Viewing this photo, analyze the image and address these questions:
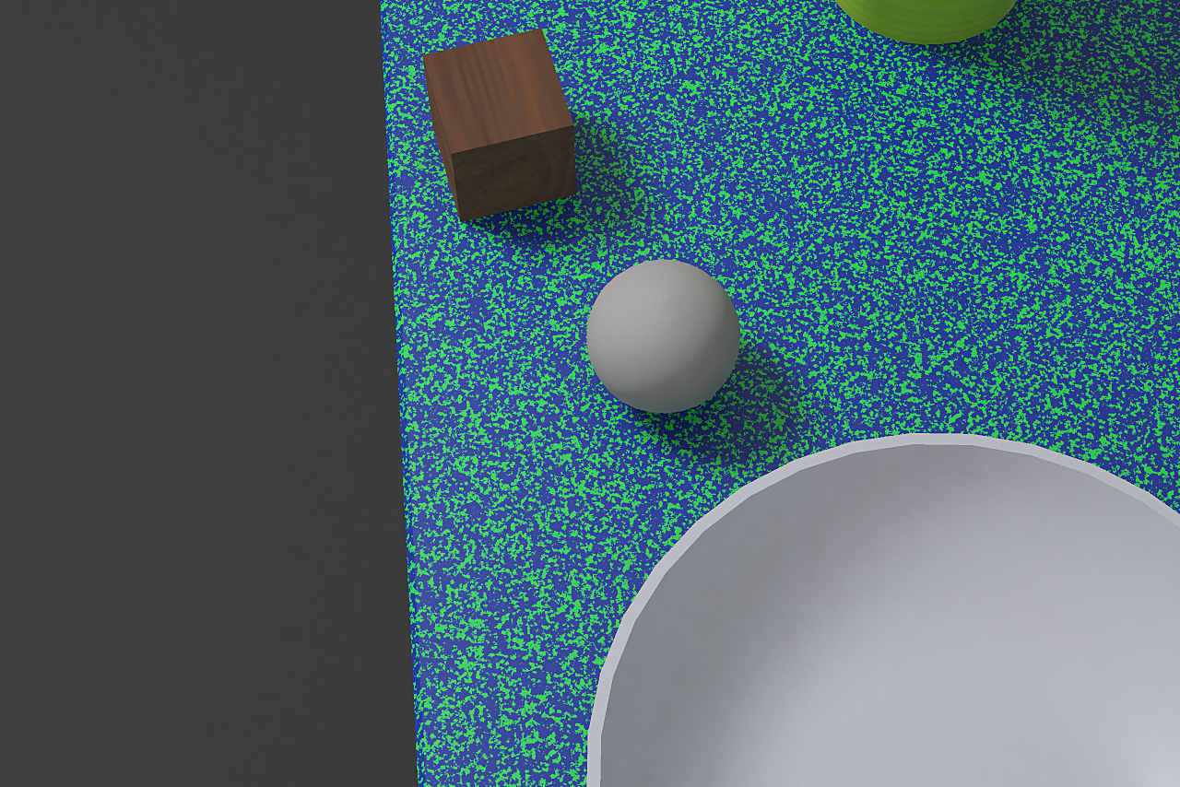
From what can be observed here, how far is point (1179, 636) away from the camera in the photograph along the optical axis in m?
0.465

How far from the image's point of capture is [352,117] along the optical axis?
137.6 centimetres

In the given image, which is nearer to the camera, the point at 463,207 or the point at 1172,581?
the point at 1172,581

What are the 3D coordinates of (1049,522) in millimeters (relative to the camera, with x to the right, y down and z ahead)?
(112, 32, 475)

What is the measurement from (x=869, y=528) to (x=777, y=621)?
1.27 inches

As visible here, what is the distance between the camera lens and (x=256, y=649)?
1.194 meters

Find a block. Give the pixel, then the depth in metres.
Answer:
(501,124), 0.519 metres

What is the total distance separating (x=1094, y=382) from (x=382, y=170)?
35.22 inches

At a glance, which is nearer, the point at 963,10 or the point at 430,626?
the point at 430,626

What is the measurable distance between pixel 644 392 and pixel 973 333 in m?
0.097

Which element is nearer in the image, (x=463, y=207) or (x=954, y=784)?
(x=954, y=784)

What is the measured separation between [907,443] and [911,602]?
0.042m

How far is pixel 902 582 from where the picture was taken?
1.583 ft

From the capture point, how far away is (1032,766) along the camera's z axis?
0.467m

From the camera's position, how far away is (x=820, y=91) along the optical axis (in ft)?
1.850

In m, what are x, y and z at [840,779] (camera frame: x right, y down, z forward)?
(0.060, 0.092, 0.466)

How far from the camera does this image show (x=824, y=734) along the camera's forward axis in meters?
0.471

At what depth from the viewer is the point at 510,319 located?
530 millimetres
